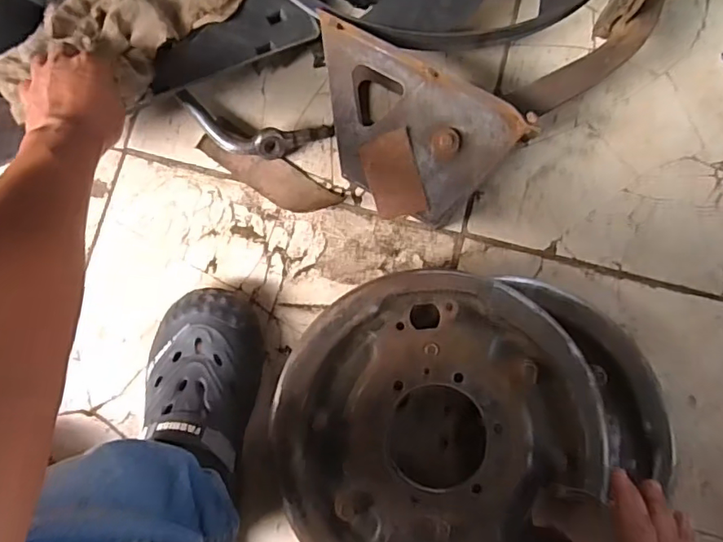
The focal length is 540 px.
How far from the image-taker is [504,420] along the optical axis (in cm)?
52.2

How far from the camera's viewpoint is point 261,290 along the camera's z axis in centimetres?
58.9

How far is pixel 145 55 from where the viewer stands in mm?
530

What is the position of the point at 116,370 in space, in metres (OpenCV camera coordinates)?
(-0.268, 0.106, 0.583)

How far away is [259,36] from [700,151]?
0.481 metres

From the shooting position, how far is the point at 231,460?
51.2 cm

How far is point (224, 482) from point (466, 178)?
1.191 feet

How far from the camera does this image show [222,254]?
594 mm

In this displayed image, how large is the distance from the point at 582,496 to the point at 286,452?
0.258 metres

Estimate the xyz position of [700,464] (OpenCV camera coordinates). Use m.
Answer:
(0.322, 0.182, 0.557)

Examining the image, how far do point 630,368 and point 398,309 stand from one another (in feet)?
0.732

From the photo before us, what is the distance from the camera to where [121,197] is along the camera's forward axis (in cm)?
59.6

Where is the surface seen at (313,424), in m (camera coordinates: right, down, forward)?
(-0.047, 0.140, 0.515)

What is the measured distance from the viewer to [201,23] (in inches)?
21.57

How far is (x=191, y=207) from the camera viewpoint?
0.598 m

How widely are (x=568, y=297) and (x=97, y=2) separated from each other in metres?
0.575

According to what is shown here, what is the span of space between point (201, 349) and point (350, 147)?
9.84 inches

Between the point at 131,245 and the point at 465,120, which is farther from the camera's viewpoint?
the point at 131,245

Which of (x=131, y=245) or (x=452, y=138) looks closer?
(x=452, y=138)

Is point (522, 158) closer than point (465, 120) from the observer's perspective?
No

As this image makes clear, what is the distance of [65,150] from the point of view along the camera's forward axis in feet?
1.126
